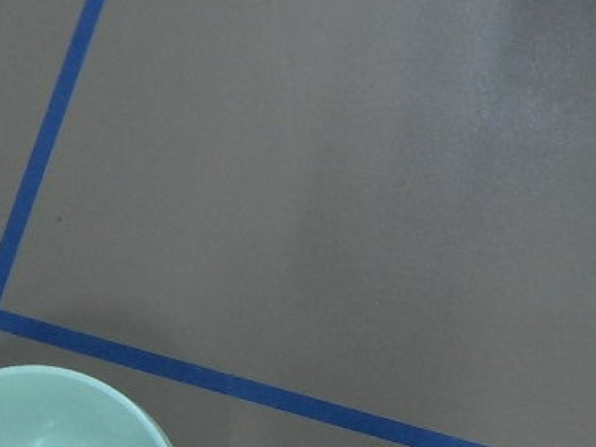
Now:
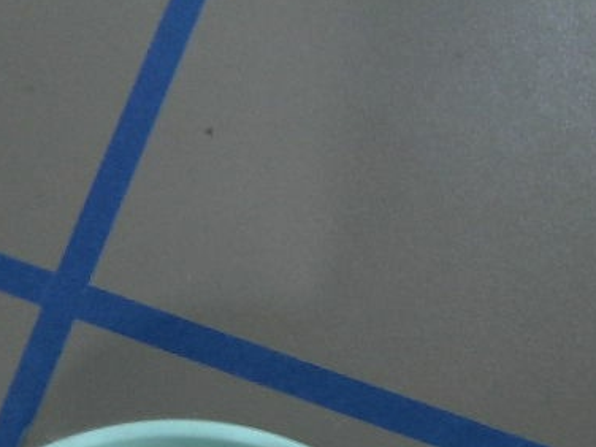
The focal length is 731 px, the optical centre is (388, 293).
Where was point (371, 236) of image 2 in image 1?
[152, 271]
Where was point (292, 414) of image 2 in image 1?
[112, 372]
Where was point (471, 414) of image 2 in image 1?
[210, 365]
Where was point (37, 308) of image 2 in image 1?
out of view
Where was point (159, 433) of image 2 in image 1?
[18, 374]
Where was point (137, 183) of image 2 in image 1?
[22, 250]
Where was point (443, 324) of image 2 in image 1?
[193, 316]
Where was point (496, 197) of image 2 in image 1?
[220, 244]
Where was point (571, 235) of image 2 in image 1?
[261, 263]
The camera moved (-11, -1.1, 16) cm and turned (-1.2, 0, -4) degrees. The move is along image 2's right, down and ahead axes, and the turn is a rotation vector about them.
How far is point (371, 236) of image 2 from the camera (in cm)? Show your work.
Match in image 1: (152, 271)
Lens distortion: small
Without the rotation = (152, 271) rotated by (1.2, 0, 4) degrees = (154, 239)
Shift in x = 154 - 371 = -217 px
Pixels from centre = 154 - 388 = -234 px
Depth = (focal length * move right - pixels from centre * move ahead) / shift = (731 * (-11) - (-234) * 16) / (-217) = (-8041 - (-3744)) / (-217) = -4297 / (-217) = 19.8 cm
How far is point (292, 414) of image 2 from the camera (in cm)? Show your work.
Match in image 1: (112, 372)
Lens distortion: small
Without the rotation = (112, 372) rotated by (1.2, 0, 4) degrees = (108, 337)
Shift in x = 108 - 292 = -184 px
Pixels from centre = 108 - 388 = -280 px
Depth = (focal length * move right - pixels from centre * move ahead) / shift = (731 * (-11) - (-280) * 16) / (-184) = (-8041 - (-4480)) / (-184) = -3561 / (-184) = 19.4 cm
